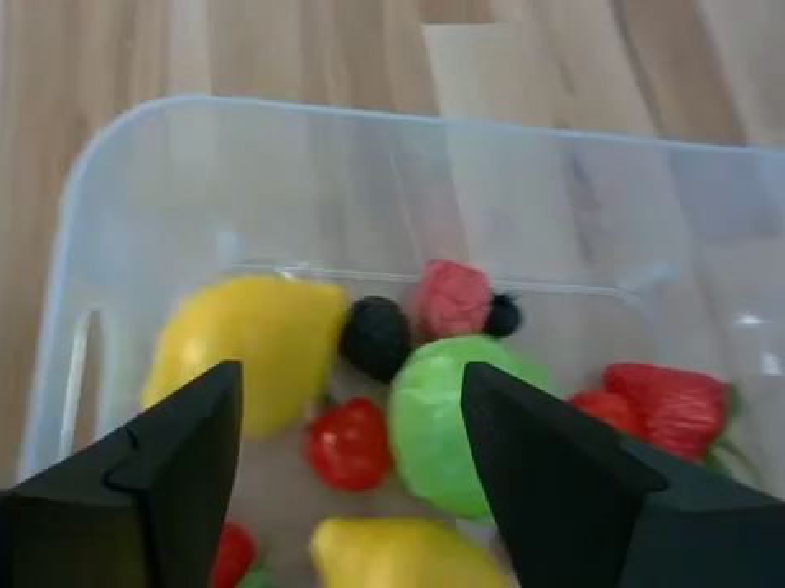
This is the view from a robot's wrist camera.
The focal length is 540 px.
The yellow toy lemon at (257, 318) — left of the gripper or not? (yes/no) Yes.
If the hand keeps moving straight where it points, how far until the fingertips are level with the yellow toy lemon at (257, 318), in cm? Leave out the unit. 2.4
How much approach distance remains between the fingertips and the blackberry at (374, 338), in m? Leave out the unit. 0.048
